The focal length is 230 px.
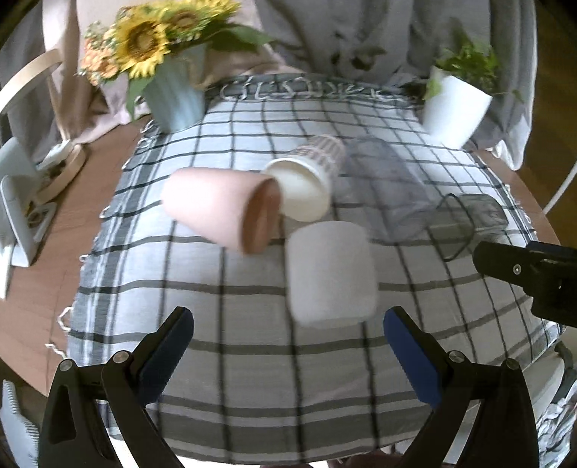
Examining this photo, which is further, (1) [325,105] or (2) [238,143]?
(1) [325,105]

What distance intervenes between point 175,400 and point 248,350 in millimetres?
79

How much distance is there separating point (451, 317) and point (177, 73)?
48.2 cm

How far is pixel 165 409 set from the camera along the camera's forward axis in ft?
0.415

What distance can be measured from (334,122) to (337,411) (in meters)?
0.416

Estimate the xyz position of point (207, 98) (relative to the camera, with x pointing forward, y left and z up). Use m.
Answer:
(0.421, 0.175, 0.298)

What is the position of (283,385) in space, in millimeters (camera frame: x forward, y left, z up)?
(148, 4, -114)

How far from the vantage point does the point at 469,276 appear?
7.93 inches

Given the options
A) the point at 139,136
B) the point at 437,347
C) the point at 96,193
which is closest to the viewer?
the point at 437,347

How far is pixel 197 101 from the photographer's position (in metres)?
0.348

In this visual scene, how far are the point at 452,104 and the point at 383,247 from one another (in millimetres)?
341

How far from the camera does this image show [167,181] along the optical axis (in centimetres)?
20.1

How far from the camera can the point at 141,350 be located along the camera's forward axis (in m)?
0.066

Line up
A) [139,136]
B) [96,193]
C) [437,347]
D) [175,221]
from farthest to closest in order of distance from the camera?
1. [139,136]
2. [96,193]
3. [175,221]
4. [437,347]

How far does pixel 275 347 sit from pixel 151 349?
0.382ft

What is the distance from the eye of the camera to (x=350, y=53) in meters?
0.385

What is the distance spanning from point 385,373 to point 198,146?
0.379m

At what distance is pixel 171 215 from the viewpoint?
8.23 inches

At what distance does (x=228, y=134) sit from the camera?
1.140ft

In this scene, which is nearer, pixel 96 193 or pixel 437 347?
pixel 437 347

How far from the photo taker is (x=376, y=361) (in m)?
0.157

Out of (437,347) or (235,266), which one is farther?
(235,266)

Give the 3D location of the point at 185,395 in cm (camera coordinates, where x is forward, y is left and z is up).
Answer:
(13.7, 8.2, -12.7)
